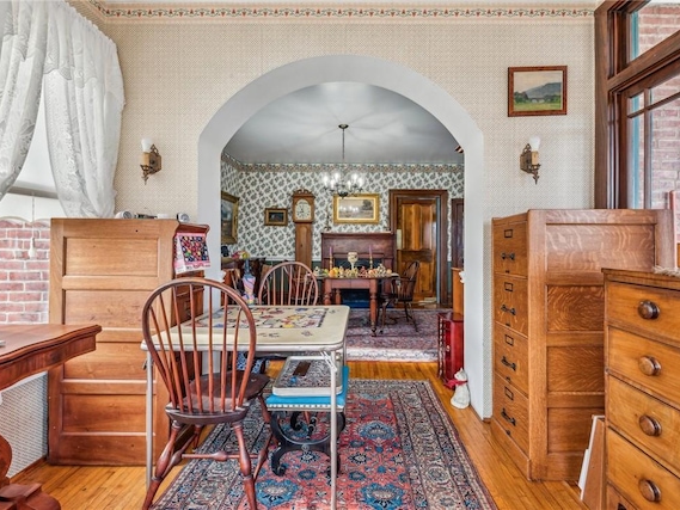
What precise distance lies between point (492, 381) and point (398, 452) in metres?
0.82

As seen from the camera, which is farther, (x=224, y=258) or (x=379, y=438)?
(x=224, y=258)

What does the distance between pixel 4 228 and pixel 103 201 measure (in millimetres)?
530

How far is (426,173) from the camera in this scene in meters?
7.78

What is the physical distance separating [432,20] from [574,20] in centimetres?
100

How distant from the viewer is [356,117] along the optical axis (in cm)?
507

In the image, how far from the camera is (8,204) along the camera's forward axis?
210 cm

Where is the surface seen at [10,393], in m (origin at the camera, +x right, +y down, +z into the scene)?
(-1.66, 0.70, 1.97)

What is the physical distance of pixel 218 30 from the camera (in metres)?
2.80

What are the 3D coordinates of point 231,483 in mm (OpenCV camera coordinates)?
(-570, 1198, 2034)

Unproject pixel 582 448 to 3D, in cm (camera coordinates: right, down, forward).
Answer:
(128, 102, 201)

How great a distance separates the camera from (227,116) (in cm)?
297

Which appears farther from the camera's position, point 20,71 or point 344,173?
point 344,173

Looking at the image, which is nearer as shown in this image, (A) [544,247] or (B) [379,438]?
(A) [544,247]

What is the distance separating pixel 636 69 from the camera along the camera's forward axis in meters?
2.28

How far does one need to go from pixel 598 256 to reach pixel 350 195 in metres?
5.98

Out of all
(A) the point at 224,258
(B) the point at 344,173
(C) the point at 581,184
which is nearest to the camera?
(C) the point at 581,184

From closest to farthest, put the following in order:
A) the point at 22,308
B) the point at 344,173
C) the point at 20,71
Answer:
1. the point at 20,71
2. the point at 22,308
3. the point at 344,173

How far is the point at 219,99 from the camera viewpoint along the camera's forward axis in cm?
279

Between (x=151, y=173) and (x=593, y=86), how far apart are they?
10.4ft

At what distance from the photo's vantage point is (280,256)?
7842 mm

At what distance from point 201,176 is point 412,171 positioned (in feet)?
18.5

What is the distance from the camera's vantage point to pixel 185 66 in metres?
2.79
